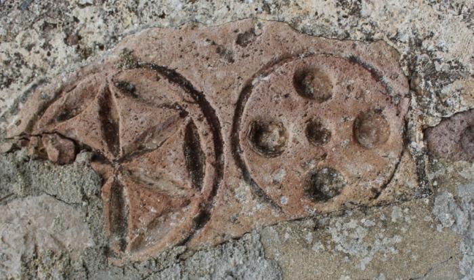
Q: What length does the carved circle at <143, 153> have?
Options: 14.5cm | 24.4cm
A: 24.4cm
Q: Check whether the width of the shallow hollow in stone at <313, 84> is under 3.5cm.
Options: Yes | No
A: No
